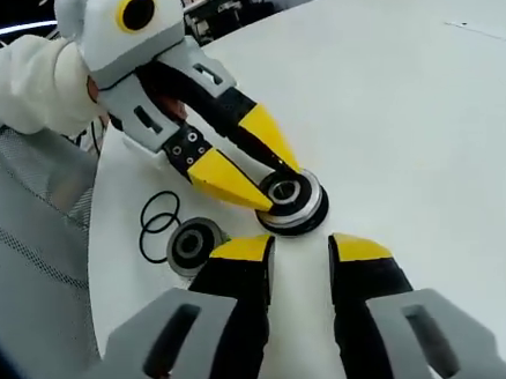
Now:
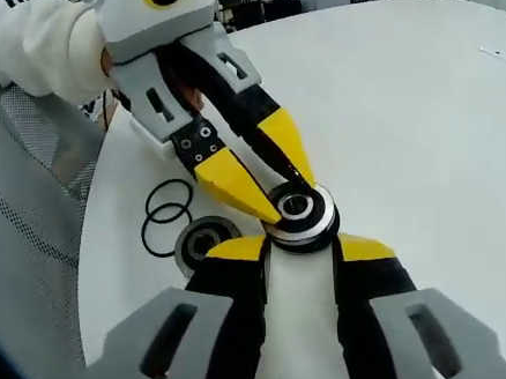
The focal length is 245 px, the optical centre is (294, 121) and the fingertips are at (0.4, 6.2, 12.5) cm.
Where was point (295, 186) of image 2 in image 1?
[282, 174]
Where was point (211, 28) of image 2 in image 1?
[184, 42]
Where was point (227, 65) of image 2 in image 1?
[203, 74]
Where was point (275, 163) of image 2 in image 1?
[260, 155]
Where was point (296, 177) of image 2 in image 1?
[281, 165]
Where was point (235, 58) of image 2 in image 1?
[209, 67]
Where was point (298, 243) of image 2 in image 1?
[289, 225]
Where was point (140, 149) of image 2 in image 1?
[135, 164]
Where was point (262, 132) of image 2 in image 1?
[244, 129]
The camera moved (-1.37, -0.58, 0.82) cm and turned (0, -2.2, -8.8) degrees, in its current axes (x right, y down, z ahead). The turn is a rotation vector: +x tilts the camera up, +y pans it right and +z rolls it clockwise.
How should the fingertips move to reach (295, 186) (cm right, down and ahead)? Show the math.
Match in image 1: (282, 174)
Lens distortion: small
Corrected for the turn = (282, 174) rotated by (0, 2.2, 8.8) degrees = (283, 172)
Disparity in y = 172 - 186 = -14 px
Pixels from centre = 172 - 121 = 51 px
Depth = (focal length × move down - pixels from centre × move ahead) / disparity = (245 × (-0.58) - 51 × 0.82) / (-14) = (-142.1 - 41.82) / (-14) = -183.92 / (-14) = 13.1 cm
Right of the camera = (x - centre x) × depth / focal length = (295 - 294) × 13.1 / 245 = 0.1 cm
Down from the camera = (y - centre y) × depth / focal length = (186 - 121) × 13.1 / 245 = 3.5 cm
From the fingertips = (right, down, depth) - fingertips = (0.1, 3.5, 13.1) - (0.4, 6.2, 12.5) = (-0.3, -2.7, 0.6) cm
Between the fingers? no
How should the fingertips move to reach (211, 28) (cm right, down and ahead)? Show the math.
Match in image 1: (184, 42)
Lens distortion: too large to triangulate
Depth ≈ 15.5 cm
Right of the camera ≈ -5.8 cm
Down from the camera ≈ -6.5 cm
From the fingertips = (right, down, depth) - fingertips = (-5.8, -6.5, 15.5) - (0.4, 6.2, 12.5) = (-6.2, -12.7, 3.0) cm
Between the fingers? no
